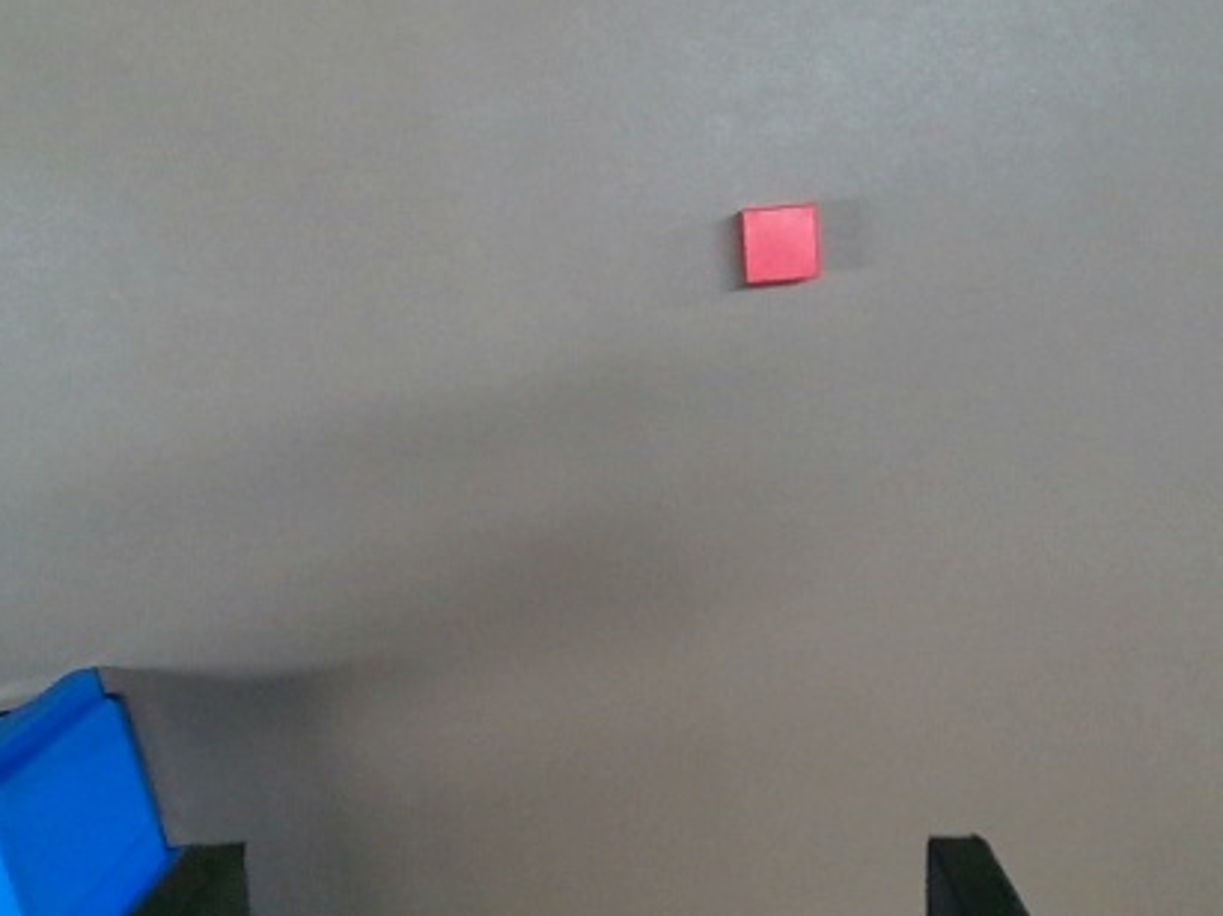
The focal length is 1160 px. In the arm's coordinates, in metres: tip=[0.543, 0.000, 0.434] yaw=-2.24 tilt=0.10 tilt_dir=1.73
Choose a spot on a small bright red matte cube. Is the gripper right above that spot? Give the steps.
Small bright red matte cube: pixel (787, 230)
Going straight down, the gripper lands at: (691, 399)
Offset right in the image ≈ 0.046 m
Offset up in the image ≈ 0.085 m
Image right, in the arm's axes = (cos(yaw), sin(yaw)) = (cos(-2.24), sin(-2.24)) = (-0.620, -0.784)
Image up, in the arm's axes = (-sin(yaw), cos(yaw)) = (0.784, -0.620)
Move = offset right · image right + offset up · image up = 0.046 · (-0.620, -0.784) + 0.085 · (0.784, -0.620) = (0.038, -0.089) m
New position = tip + move = (0.543, 0.000) + (0.038, -0.089) = (0.581, -0.089) m
Length of the move = √(0.038² + (-0.089)²) = 0.097 m
Lined up (within 0.02 m)? 0.097 ≥ 0.02, so no
